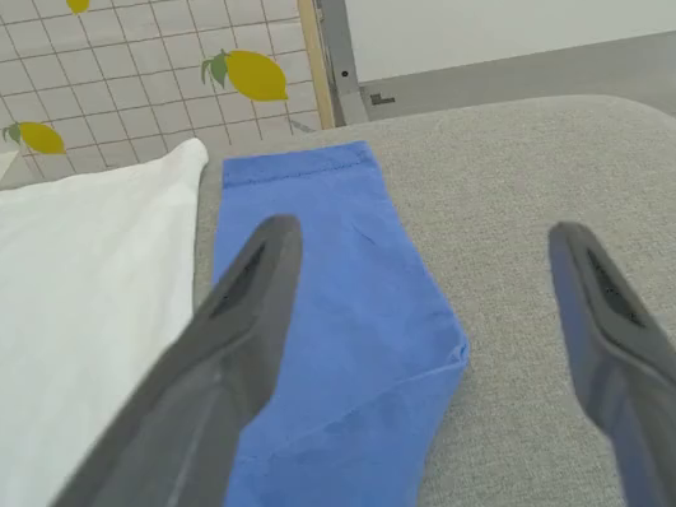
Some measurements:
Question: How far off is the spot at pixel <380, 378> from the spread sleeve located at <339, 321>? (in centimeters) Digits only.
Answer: 4.0

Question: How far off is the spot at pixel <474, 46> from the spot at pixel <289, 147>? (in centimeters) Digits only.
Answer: 78.7

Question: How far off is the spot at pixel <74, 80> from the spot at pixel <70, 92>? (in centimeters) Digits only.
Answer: 2.1

